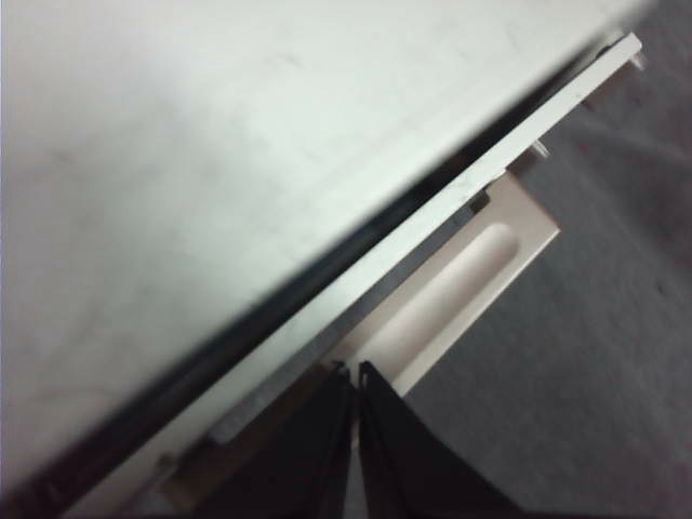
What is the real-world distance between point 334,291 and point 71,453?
63mm

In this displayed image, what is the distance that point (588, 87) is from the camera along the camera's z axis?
15.2 cm

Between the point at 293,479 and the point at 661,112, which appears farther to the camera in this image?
the point at 661,112

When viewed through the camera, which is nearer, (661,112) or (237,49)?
(237,49)

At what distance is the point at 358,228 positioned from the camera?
126 mm

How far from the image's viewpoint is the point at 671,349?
365mm

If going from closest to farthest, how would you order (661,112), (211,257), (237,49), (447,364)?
(211,257)
(237,49)
(447,364)
(661,112)

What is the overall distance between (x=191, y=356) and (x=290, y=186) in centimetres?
4.7

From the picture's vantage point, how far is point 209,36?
0.134 meters

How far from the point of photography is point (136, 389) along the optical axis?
0.104 metres

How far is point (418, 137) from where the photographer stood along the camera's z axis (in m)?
0.136

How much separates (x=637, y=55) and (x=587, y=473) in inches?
10.42

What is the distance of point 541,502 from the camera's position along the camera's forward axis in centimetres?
31.0

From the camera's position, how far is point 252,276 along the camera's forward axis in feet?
0.375

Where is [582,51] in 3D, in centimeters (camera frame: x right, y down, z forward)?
(7.6, -7.0, 16.5)

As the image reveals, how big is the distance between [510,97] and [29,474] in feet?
0.500

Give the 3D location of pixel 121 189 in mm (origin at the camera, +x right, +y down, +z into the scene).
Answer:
(-54, -16, 115)
